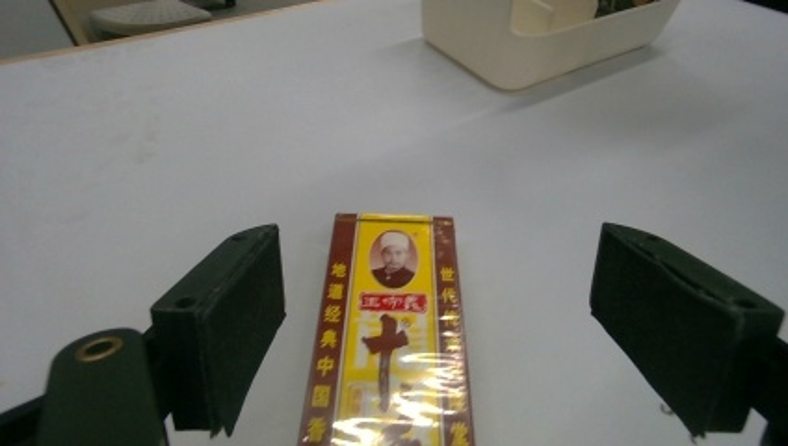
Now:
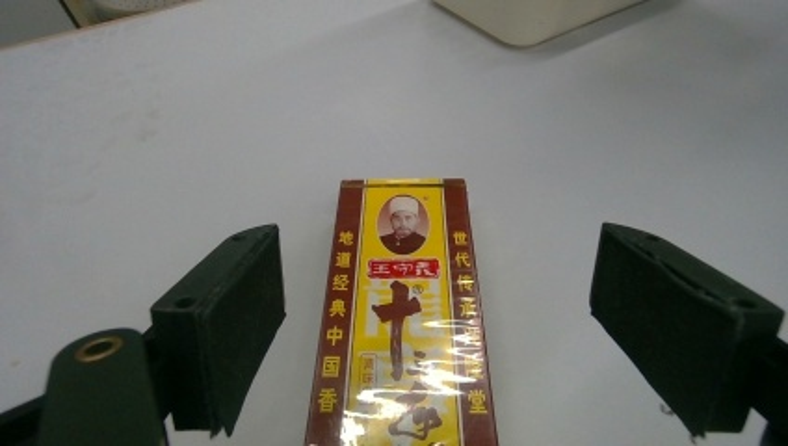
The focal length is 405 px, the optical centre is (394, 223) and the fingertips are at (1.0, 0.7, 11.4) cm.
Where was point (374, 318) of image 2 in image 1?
[364, 350]
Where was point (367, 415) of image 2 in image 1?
[354, 443]
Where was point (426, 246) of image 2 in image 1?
[415, 281]
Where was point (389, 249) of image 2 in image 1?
[380, 283]
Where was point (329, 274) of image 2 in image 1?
[322, 305]
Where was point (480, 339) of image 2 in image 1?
[463, 373]
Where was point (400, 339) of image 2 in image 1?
[388, 371]
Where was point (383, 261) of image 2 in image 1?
[374, 294]
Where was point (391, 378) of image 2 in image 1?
[378, 409]
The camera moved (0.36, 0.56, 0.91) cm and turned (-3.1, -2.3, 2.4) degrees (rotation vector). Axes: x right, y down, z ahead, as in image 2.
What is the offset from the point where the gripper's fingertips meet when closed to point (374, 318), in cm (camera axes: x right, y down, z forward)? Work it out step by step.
Same point in image 1: (364, 350)
Lens distortion: small
With the camera's turn undone = (364, 350) rotated by (3.1, 2.3, -2.4) degrees = (385, 327)
Parallax in x = 385 − 374 = 11 px
Pixels from centre = 385 − 394 = -9 px
Depth = (focal length × move right − pixels from centre × move ahead) ÷ parallax = (405 × 0.36 − (-9) × 0.91) ÷ 11 = (145.8 − (-8.19)) ÷ 11 = 153.99 ÷ 11 = 14.0 cm
Right of the camera = (x − centre x) × depth ÷ focal length = (374 − 394) × 14.0 ÷ 405 = -0.7 cm
Down from the camera = (y − centre y) × depth ÷ focal length = (318 − 223) × 14.0 ÷ 405 = 3.3 cm
Offset = (right, down, depth) − fingertips = (-0.7, 3.3, 14.0) − (1.0, 0.7, 11.4) = (-1.7, 2.6, 2.6) cm
Between the fingers? no
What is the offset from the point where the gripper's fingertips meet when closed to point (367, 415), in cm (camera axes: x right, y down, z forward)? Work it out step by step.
Same point in image 1: (354, 443)
Lens distortion: small
With the camera's turn undone = (354, 443) rotated by (3.1, 2.3, -2.4) degrees = (380, 416)
Parallax in x = 380 − 367 = 13 px
Pixels from centre = 380 − 394 = -14 px
Depth = (focal length × move right − pixels from centre × move ahead) ÷ parallax = (405 × 0.36 − (-14) × 0.91) ÷ 13 = (145.8 − (-12.74)) ÷ 13 = 158.54 ÷ 13 = 12.2 cm
Right of the camera = (x − centre x) × depth ÷ focal length = (367 − 394) × 12.2 ÷ 405 = -0.8 cm
Down from the camera = (y − centre y) × depth ÷ focal length = (415 − 223) × 12.2 ÷ 405 = 5.8 cm
Offset = (right, down, depth) − fingertips = (-0.8, 5.8, 12.2) − (1.0, 0.7, 11.4) = (-1.8, 5.1, 0.8) cm
Between the fingers? no
